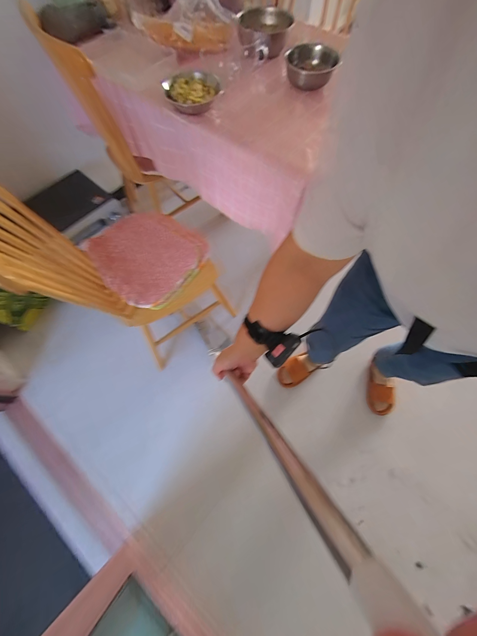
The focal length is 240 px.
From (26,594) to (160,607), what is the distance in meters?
0.613

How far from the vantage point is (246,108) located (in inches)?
30.37

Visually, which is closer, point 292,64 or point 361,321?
point 361,321

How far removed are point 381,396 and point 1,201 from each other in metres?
1.512

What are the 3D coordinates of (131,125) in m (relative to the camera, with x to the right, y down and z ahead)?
(-0.416, -0.750, 0.935)

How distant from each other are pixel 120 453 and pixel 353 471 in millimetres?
954

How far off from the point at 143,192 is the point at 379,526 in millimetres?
2155

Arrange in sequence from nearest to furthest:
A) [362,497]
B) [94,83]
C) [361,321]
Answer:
1. [361,321]
2. [94,83]
3. [362,497]

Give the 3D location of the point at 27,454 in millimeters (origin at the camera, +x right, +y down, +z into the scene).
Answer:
(-905, 585, 1027)

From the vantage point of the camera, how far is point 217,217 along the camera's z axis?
56.40 inches

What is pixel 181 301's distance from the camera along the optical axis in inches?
36.20

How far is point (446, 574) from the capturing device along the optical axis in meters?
0.860

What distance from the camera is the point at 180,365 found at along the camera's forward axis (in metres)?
1.184

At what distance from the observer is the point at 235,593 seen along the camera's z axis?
0.852m

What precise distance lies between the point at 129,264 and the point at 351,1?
1442 millimetres

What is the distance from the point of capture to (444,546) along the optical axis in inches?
34.82

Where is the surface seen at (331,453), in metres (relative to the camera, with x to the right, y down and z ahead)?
(0.403, 0.587, 1.042)

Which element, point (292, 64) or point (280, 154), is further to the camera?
point (292, 64)

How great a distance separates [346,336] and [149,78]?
1.063m

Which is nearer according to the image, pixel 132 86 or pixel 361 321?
pixel 361 321

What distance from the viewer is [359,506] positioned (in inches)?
37.14

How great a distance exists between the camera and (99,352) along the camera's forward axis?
113.5 centimetres

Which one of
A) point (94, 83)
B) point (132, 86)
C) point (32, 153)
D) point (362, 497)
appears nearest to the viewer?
point (94, 83)
